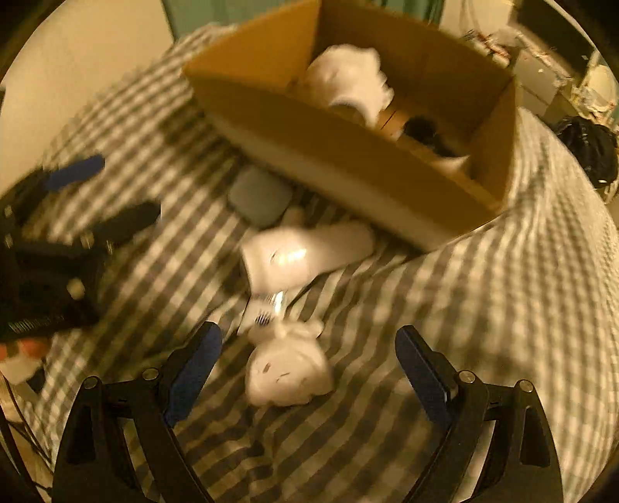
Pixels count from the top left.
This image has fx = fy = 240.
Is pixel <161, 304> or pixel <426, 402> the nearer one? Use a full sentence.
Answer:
Between pixel <161, 304> and pixel <426, 402>, the lens is nearest to pixel <426, 402>.
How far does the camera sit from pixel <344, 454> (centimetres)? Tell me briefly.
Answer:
The z-distance from the camera to pixel <344, 454> is 8.0 cm.
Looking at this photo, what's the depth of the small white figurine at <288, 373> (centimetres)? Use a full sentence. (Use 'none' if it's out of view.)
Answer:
Relative to the camera, the small white figurine at <288, 373> sits at a depth of 11.0 cm.
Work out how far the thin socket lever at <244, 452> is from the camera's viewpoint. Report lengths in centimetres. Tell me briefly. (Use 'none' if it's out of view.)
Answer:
none
